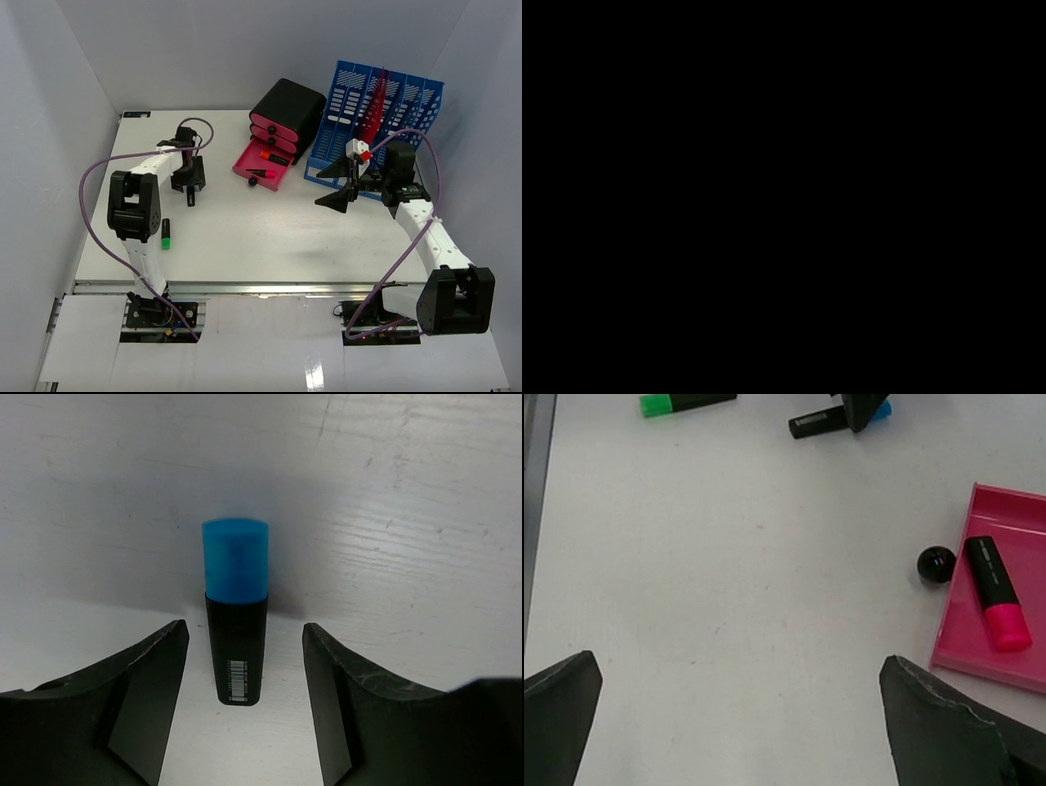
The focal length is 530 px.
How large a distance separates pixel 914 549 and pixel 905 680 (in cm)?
35.3

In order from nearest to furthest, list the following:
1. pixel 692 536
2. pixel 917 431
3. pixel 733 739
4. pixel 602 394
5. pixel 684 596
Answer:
1. pixel 733 739
2. pixel 684 596
3. pixel 692 536
4. pixel 917 431
5. pixel 602 394

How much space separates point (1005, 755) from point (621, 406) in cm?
59.4

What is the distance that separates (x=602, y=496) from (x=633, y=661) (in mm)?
188

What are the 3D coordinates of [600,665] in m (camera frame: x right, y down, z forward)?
(-0.144, 0.059, 0.405)

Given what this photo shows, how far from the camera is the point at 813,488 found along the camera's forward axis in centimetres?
51.1

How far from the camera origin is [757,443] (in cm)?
54.7

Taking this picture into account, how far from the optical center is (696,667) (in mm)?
405

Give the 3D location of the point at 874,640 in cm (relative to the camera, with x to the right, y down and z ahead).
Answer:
(6.9, 3.9, 41.7)

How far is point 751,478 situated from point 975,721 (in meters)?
0.448

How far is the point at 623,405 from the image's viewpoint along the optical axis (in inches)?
23.11

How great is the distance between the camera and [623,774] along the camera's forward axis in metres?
0.358

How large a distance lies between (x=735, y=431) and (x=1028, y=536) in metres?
0.303

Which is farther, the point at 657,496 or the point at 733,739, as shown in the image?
the point at 657,496

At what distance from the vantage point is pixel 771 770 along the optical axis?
1.180 feet

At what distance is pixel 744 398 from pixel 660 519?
189 millimetres

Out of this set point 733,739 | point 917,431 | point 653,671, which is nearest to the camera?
point 733,739

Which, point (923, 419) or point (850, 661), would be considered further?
point (923, 419)

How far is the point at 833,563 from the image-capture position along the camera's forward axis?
1.510 feet

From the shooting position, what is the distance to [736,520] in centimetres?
48.9

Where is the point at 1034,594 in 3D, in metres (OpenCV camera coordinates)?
(0.199, 0.003, 0.431)

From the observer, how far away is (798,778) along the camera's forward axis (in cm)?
35.7

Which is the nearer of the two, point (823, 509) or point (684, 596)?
point (684, 596)
